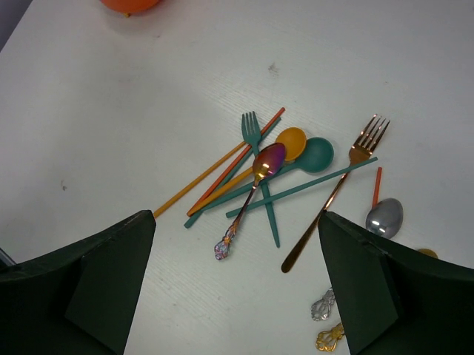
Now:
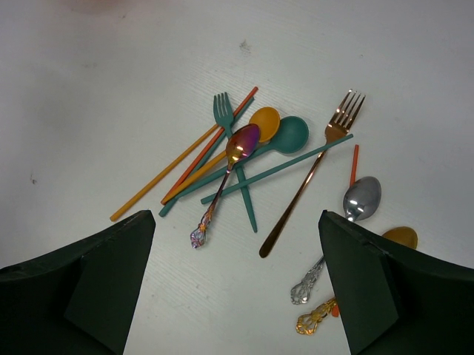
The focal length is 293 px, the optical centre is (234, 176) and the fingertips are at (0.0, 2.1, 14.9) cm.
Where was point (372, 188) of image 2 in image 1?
[393, 209]
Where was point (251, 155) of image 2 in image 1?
[277, 173]
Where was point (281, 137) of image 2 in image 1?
[306, 156]
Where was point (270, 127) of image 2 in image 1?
[296, 147]
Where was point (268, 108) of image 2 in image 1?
[294, 128]
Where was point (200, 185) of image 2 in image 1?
[226, 199]
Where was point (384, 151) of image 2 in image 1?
[406, 174]
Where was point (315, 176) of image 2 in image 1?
[339, 196]
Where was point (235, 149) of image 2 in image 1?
[261, 166]
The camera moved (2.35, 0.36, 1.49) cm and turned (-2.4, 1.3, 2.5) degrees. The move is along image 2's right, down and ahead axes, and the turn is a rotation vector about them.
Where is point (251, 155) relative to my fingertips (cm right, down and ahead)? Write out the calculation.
Same point in image 1: (277, 173)
Lens distortion: small
With the camera's turn undone = (277, 173) rotated by (2.4, -1.3, -2.5) degrees = (270, 159)
Shift in x = 270 − 251 = 19 px
Pixels from centre = 270 − 234 = 36 px
Depth = (focal length × move right − pixels from centre × move ahead) / shift = (293 × 2.35 − 36 × 1.49) / 19 = (688.55 − 53.64) / 19 = 634.91 / 19 = 33.4 cm
Right of the camera = (x − centre x) × depth / focal length = (251 − 234) × 33.4 / 293 = 1.9 cm
Down from the camera = (y − centre y) × depth / focal length = (155 − 176) × 33.4 / 293 = -2.4 cm
From the fingertips = (right, down, depth) − fingertips = (1.9, -2.4, 33.4) − (0.0, 2.1, 14.9) = (1.9, -4.5, 18.5) cm
Between the fingers? no
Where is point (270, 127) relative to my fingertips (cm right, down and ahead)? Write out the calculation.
Same point in image 1: (296, 147)
Lens distortion: small
With the camera's turn undone = (296, 147) rotated by (2.4, -1.3, -2.5) degrees = (288, 132)
Shift in x = 288 − 270 = 18 px
Pixels from centre = 288 − 234 = 54 px
Depth = (focal length × move right − pixels from centre × move ahead) / shift = (293 × 2.35 − 54 × 1.49) / 18 = (688.55 − 80.46) / 18 = 608.09 / 18 = 33.8 cm
Right of the camera = (x − centre x) × depth / focal length = (270 − 234) × 33.8 / 293 = 4.2 cm
Down from the camera = (y − centre y) × depth / focal length = (127 − 176) × 33.8 / 293 = -5.7 cm
From the fingertips = (right, down, depth) − fingertips = (4.2, -5.7, 33.8) − (0.0, 2.1, 14.9) = (4.2, -7.8, 18.9) cm
Between the fingers? no
